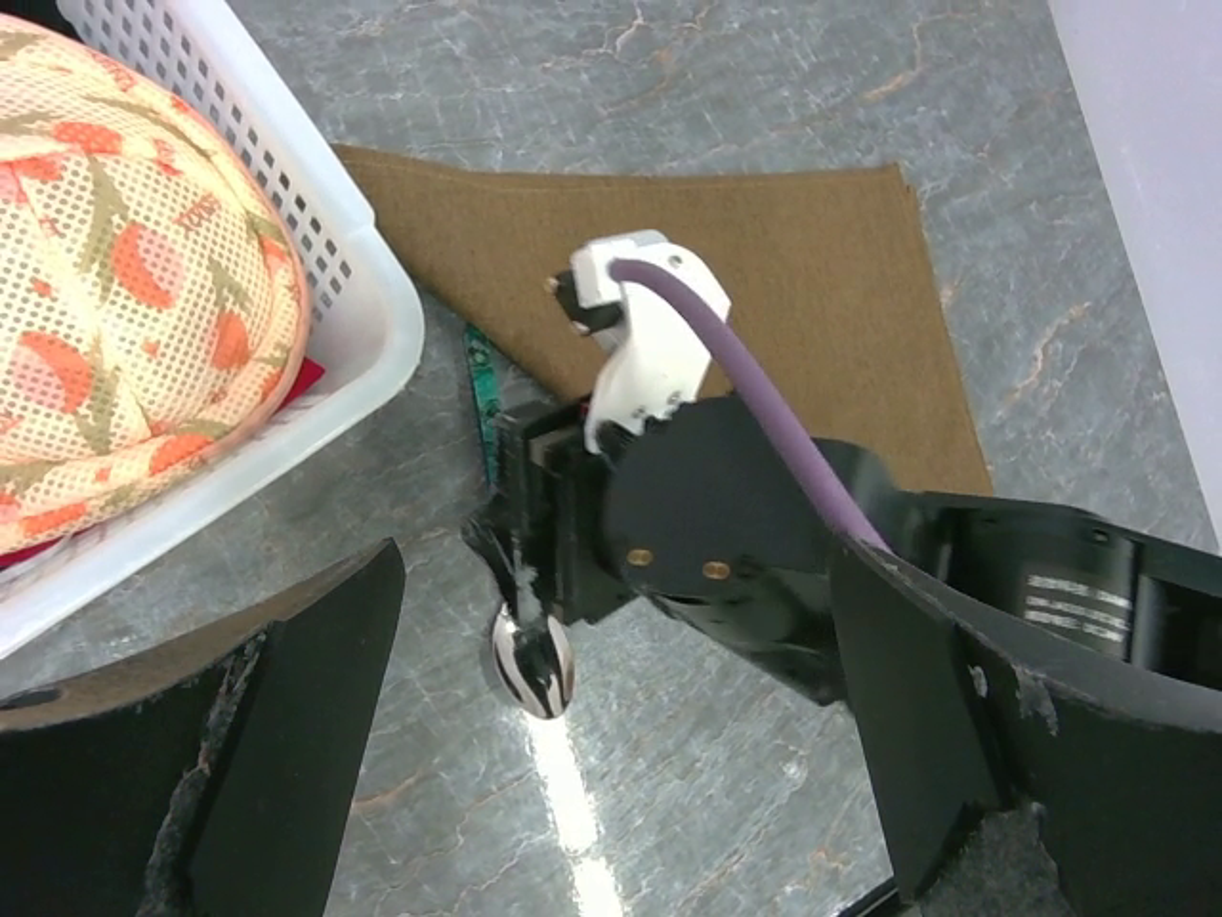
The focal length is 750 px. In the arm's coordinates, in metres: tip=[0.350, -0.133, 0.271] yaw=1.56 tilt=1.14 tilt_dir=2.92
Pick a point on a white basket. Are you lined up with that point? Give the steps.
White basket: at (188, 46)
Where the gripper would land if lowered vertically: (409, 598)
Error right in the image ~ -0.112 m
Error up in the image ~ 0.208 m
Image right, in the arm's axes = (cos(yaw), sin(yaw)) = (cos(1.56), sin(1.56)) = (0.011, 1.000)
Image up, in the arm's axes = (-sin(yaw), cos(yaw)) = (-1.000, 0.011)
Move = error right * image right + error up * image up = -0.112 * (0.011, 1.000) + 0.208 * (-1.000, 0.011) = (-0.209, -0.110) m
Target = tip + move = (0.350, -0.133) + (-0.209, -0.110) = (0.141, -0.243) m
Distance to move = sqrt((-0.209)**2 + (-0.110)**2) = 0.236 m
Lined up (within 0.02 m)? 0.236 >= 0.02, so no
